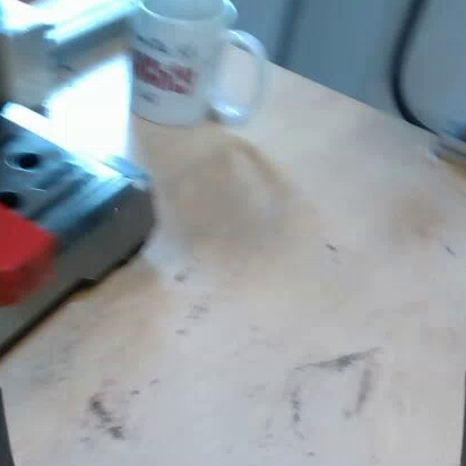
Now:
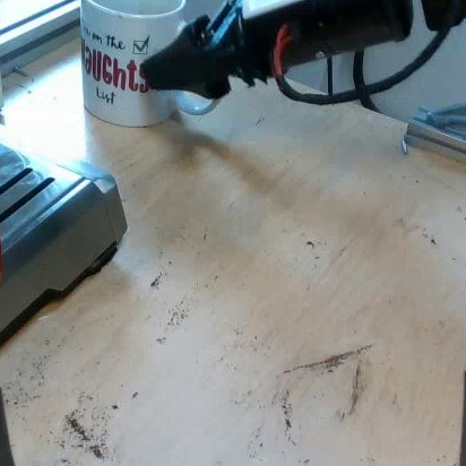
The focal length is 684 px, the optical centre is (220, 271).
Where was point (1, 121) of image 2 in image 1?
[47, 115]
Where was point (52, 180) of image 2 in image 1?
[93, 176]
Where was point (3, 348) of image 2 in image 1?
[38, 330]
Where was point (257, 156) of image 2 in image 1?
[286, 160]
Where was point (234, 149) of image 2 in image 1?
[267, 152]
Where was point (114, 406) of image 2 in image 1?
[135, 391]
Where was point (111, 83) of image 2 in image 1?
[155, 84]
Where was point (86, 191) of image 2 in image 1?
[123, 188]
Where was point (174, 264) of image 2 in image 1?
[199, 260]
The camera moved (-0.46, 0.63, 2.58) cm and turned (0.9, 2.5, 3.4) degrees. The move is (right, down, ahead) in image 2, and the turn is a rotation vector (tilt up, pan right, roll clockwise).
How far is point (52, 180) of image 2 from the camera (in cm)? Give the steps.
Match in image 1: (93, 176)
Lens distortion: small
Corrected for the turn = (93, 176) rotated by (-0.9, -2.5, -3.4) degrees = (57, 195)
Parallax in y = 195 - 180 = 15 px
Pixels from centre = 195 - 271 = -76 px
Depth = (focal length * move down - pixels from centre * move ahead) / parallax = (684 * 0.63 - (-76) * 2.58) / 15 = (430.92 - (-196.08)) / 15 = 627 / 15 = 41.8 cm
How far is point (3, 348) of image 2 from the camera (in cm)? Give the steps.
Match in image 1: (38, 330)
Lens distortion: small
Corrected for the turn = (38, 330) rotated by (-0.9, -2.5, -3.4) degrees = (10, 353)
Parallax in x = 10 - 3 = 7 px, too small to triangulate
Depth by eye ≈ 38.3 cm
